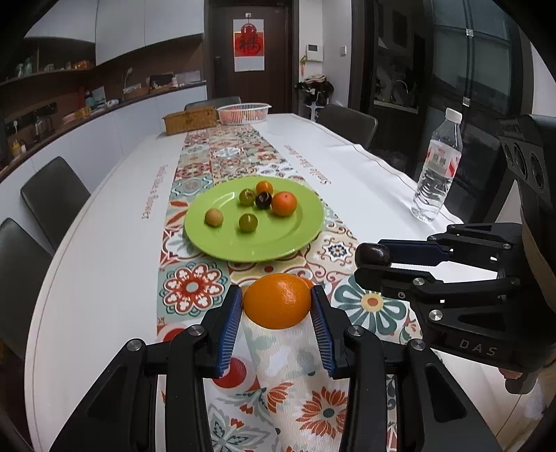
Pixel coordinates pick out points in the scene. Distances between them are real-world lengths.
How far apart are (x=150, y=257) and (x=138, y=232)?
0.08 m

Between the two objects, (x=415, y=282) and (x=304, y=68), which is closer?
(x=415, y=282)

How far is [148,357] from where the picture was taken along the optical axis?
6.1 centimetres

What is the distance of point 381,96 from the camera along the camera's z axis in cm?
199.6

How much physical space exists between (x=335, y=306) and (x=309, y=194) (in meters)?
0.20

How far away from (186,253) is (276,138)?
56.4 cm

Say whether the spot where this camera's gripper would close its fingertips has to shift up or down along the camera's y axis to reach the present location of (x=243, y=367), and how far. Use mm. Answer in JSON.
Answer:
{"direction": "down", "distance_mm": 90}

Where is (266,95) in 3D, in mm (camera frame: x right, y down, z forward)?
(-104, -1580, 2025)

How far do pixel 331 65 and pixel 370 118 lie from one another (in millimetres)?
1681

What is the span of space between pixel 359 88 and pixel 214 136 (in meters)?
1.55

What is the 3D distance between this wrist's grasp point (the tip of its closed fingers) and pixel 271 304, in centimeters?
2.5

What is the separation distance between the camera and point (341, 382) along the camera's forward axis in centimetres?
16.0

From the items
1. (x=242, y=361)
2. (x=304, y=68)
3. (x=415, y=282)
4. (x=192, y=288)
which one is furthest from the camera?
(x=304, y=68)

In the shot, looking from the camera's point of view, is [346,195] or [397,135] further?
[397,135]

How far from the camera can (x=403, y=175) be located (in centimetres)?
48.3

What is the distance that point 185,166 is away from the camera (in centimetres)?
52.9

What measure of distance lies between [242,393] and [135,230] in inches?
12.68

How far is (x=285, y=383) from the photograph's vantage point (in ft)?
0.54

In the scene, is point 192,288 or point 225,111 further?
point 225,111

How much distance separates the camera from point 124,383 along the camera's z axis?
43 millimetres

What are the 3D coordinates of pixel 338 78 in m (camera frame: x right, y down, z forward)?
(0.614, -1.541, 1.598)

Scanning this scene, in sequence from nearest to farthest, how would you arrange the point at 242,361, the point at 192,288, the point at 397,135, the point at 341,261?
1. the point at 242,361
2. the point at 192,288
3. the point at 341,261
4. the point at 397,135

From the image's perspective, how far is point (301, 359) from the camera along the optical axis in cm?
18.1

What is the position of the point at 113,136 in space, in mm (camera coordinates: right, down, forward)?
(-1372, -840, 1268)

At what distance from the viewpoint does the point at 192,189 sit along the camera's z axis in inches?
16.79

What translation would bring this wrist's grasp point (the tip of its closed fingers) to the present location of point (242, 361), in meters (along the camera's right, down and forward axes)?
(-0.032, 0.086, 0.049)

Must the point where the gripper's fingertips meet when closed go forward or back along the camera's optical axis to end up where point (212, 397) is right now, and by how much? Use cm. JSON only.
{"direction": "forward", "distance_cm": 1.9}
